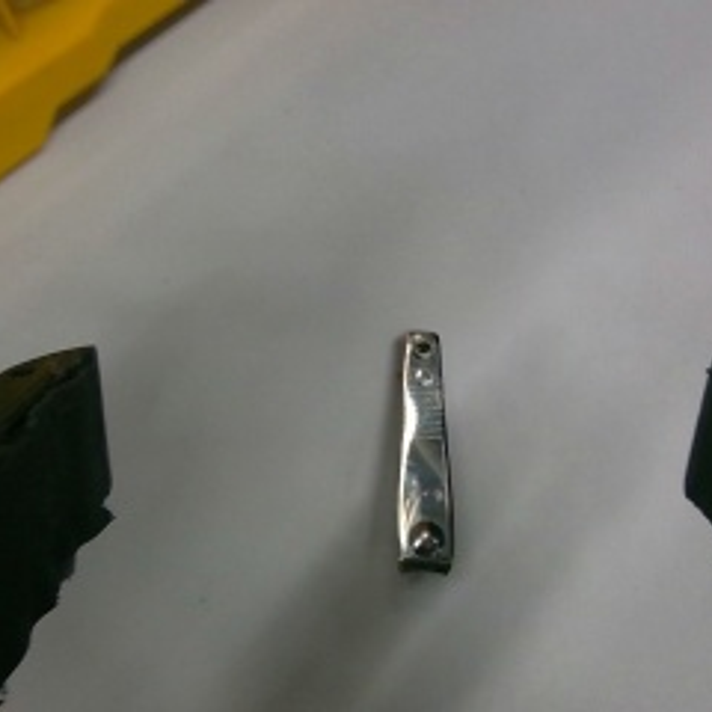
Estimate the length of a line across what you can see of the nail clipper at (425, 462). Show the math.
Physical span ≈ 5.5 cm
Endpoints: (425, 333), (425, 568)
Apparent span = 568 − 333 = 235 px
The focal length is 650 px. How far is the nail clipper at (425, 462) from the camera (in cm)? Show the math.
Depth = focal length × physical span ÷ apparent span = 650 × 5.5 ÷ 235 = 15.2 cm
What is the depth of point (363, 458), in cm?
15.3
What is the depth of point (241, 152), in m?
0.181
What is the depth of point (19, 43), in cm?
16.0
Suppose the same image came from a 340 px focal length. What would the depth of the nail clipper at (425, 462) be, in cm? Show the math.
Depth = focal length × physical span ÷ apparent span = 340 × 5.5 ÷ 235 = 8.0 cm
